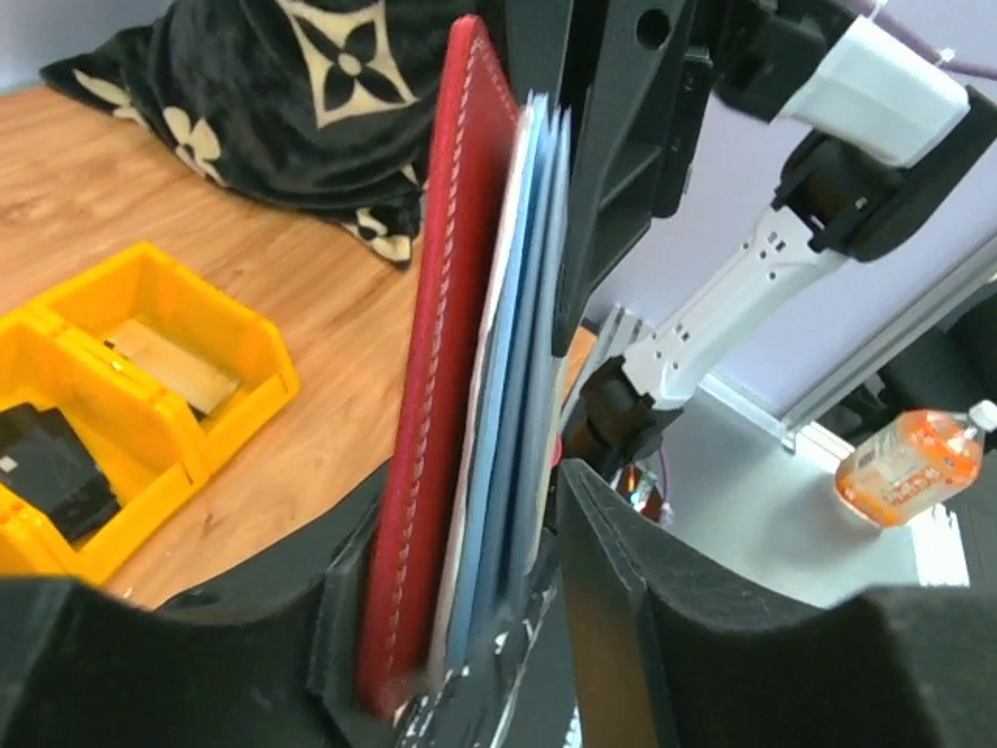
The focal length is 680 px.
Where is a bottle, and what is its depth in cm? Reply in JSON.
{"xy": [915, 463], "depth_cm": 79.8}
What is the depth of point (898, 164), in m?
0.428
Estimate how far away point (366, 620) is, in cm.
9.3
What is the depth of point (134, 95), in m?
0.788
